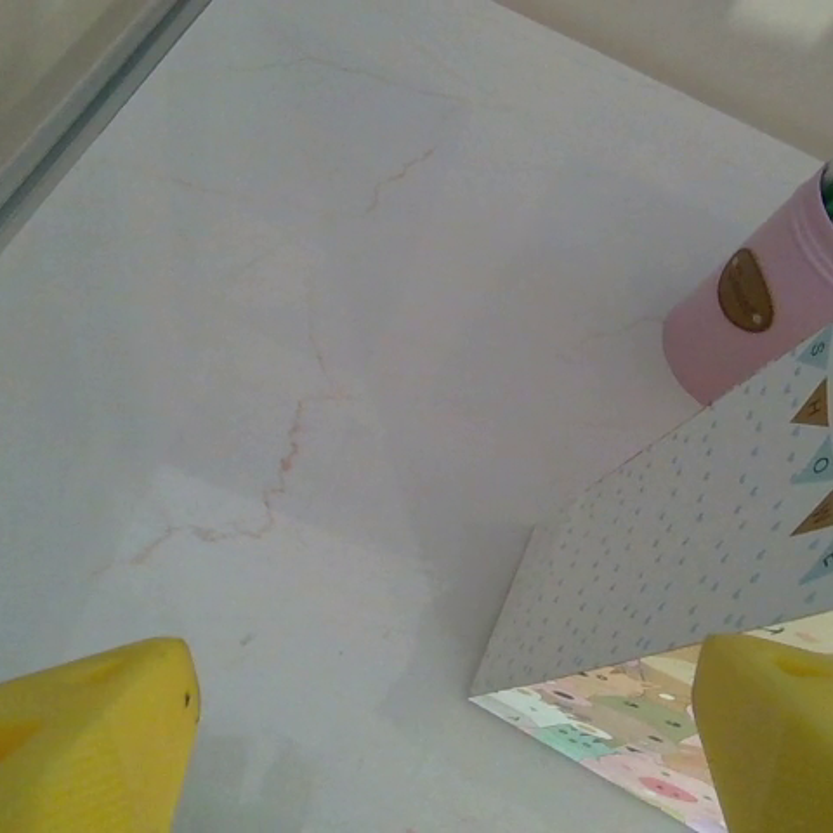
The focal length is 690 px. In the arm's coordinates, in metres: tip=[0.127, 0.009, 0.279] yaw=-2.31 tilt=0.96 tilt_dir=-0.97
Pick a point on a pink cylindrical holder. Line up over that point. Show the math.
Pink cylindrical holder: pixel (793, 276)
Where the gripper would land: (278, 738)
Gap right in the picture: about 0.261 m
Gap up in the picture: about 0.238 m
Picture right, in the arm's axes = (cos(yaw), sin(yaw)) = (cos(-2.31), sin(-2.31)) = (-0.674, -0.739)
Picture up, in the arm's axes = (-sin(yaw), cos(yaw)) = (0.739, -0.674)
Move = gap right * picture right + gap up * picture up = 0.261 * (-0.674, -0.739) + 0.238 * (0.739, -0.674) = (0.000, -0.353) m
Target = tip + move = (0.127, 0.009) + (0.000, -0.353) = (0.127, -0.344) m
Distance to move = sqrt(0.000^2 + (-0.353)^2) = 0.353 m
Already lined up (within 0.02 m)? 0.353 >= 0.02, so no
